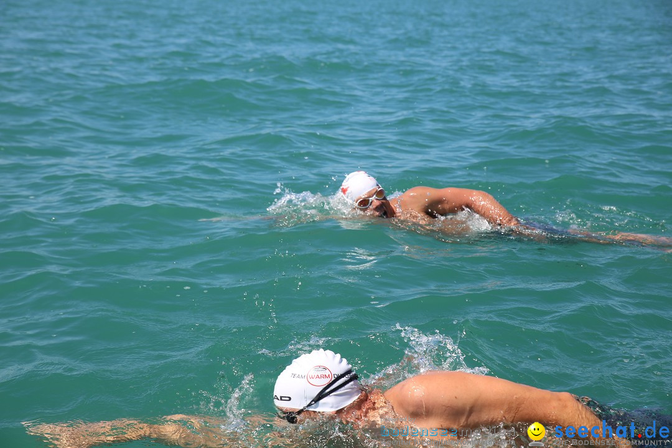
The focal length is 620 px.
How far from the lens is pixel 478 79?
17.2 meters

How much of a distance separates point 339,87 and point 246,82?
96.0 inches

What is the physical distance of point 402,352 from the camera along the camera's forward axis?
5.80 metres

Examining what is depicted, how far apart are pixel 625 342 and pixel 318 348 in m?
2.90

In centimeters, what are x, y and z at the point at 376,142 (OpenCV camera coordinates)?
(81, -163, 1242)

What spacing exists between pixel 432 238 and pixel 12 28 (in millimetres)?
18832

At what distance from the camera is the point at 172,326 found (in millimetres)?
6363

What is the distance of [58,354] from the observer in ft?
19.6

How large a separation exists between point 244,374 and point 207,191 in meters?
5.01

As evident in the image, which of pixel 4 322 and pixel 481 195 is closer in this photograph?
pixel 4 322

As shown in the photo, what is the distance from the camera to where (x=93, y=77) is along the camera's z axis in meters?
16.1

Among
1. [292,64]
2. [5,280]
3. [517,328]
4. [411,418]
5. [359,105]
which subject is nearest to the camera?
[411,418]

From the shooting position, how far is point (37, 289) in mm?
7105

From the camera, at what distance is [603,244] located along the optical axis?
308 inches

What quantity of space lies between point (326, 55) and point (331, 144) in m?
8.13

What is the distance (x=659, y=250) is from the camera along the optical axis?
24.6 feet

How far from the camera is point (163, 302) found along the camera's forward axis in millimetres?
6812

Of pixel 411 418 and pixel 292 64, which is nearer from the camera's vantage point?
pixel 411 418

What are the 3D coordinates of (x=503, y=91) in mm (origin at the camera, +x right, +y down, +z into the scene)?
(4281, -3392, 15883)

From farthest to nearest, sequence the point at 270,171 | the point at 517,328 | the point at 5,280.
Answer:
the point at 270,171 → the point at 5,280 → the point at 517,328

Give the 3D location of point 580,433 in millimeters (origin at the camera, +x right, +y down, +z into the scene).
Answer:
(1627, 1391, 4133)

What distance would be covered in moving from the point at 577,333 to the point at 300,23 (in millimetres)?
21826

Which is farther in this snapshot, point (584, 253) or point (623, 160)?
point (623, 160)
